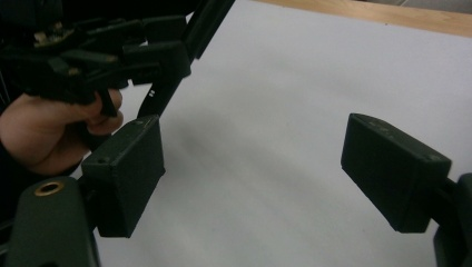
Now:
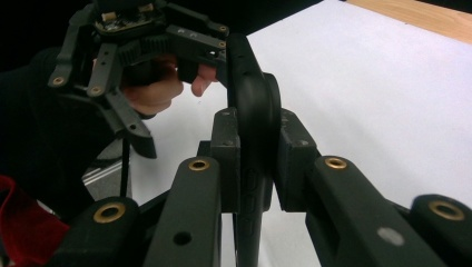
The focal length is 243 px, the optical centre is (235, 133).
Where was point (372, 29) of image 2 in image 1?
[260, 14]
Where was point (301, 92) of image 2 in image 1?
[216, 71]
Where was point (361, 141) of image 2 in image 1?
[275, 94]
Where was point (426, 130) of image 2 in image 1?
[318, 75]
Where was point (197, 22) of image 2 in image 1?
moved
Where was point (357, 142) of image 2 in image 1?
[273, 96]
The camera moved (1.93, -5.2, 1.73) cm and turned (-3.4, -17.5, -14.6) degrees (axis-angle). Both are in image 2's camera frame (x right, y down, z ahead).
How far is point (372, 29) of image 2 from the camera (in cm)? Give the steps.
In image 1: (260, 14)
Lens distortion: small
Without the rotation = (260, 14) rotated by (3.4, 17.5, 14.6) degrees = (378, 4)
Shift in y = 4 − 29 = -25 px
Pixels from centre = 4 − 133 = -129 px
Depth = (focal length × move down − pixels from centre × move ahead) ÷ shift = (243 × (-5.2) − (-129) × 1.73) ÷ (-25) = (-1263.6 − (-223.17)) ÷ (-25) = -1040.43 ÷ (-25) = 41.6 cm
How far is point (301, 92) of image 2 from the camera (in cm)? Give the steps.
In image 1: (216, 71)
Lens distortion: small
Without the rotation = (216, 71) rotated by (3.4, 17.5, 14.6) degrees = (310, 60)
Shift in y = 60 − 92 = -32 px
Pixels from centre = 60 − 133 = -73 px
Depth = (focal length × move down − pixels from centre × move ahead) ÷ shift = (243 × (-5.2) − (-73) × 1.73) ÷ (-32) = (-1263.6 − (-126.29)) ÷ (-32) = -1137.31 ÷ (-32) = 35.5 cm
